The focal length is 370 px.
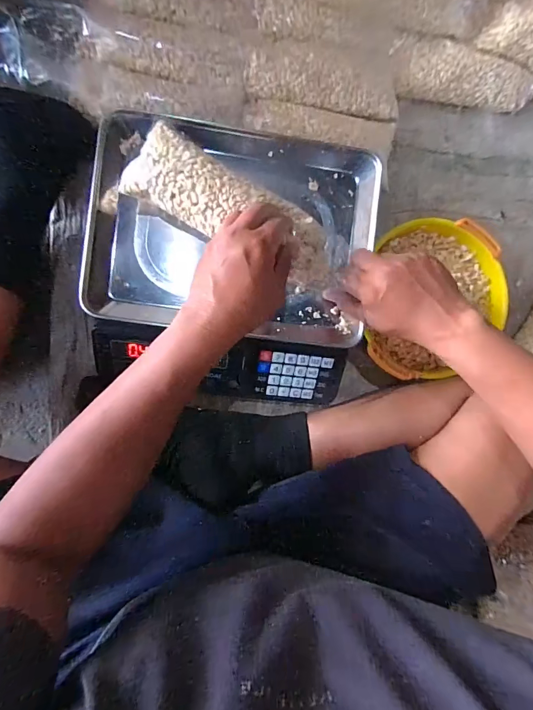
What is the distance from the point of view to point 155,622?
0.892 feet

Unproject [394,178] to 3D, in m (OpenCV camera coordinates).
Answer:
(0.194, -0.268, 0.561)

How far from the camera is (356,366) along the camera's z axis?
1.875 ft

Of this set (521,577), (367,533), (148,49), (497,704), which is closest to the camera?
(497,704)

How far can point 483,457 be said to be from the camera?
0.41 metres

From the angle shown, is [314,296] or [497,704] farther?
[314,296]

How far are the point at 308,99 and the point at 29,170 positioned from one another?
0.39 metres

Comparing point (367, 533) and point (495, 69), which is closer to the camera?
point (367, 533)

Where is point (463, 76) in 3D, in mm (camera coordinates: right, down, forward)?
(287, -407, 542)

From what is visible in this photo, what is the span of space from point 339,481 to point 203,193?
363 millimetres

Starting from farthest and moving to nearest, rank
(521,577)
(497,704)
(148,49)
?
(521,577) > (148,49) > (497,704)

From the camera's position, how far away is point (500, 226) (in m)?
0.60

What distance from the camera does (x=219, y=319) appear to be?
0.33m

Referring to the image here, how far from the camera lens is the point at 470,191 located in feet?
1.94

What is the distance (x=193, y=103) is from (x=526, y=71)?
492 mm

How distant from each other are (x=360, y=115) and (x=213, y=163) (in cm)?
29.0

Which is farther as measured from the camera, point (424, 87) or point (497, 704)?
point (424, 87)

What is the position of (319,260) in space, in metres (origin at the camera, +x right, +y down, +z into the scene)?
(0.061, -0.109, 0.427)

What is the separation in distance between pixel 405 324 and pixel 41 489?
35.4 cm

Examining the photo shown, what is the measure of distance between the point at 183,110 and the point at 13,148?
0.716 ft

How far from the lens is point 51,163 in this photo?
48.9 centimetres

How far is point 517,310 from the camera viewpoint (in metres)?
0.60

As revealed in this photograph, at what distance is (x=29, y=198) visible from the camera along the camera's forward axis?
0.49 m
